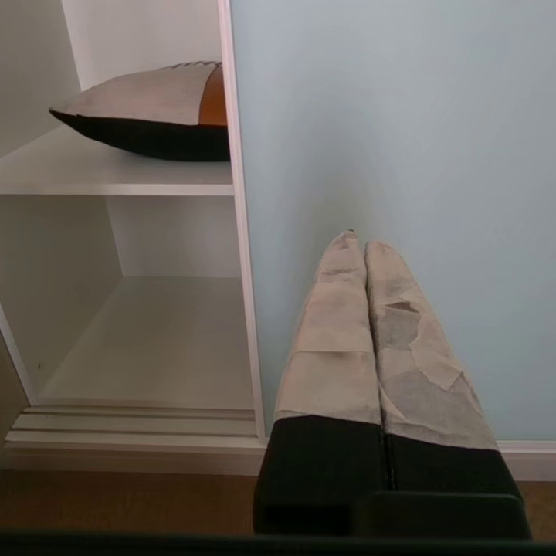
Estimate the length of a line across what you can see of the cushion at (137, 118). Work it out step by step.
Physical span ≈ 12.1 cm
Endpoints: (134, 73), (141, 153)
Span in pixels = sqrt((141 - 134)^2 + (153 - 73)^2) = 80 px
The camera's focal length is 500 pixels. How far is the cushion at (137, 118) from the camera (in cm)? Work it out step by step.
Distance = focal length * physical span / span in pixels = 500 * 12.1 / 80 = 75.6 cm
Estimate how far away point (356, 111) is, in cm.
60.2
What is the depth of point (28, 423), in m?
0.898
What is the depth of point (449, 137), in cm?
62.0
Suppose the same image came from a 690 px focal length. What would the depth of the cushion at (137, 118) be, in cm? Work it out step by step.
Distance = focal length * physical span / span in pixels = 690 * 12.1 / 80 = 104.4 cm
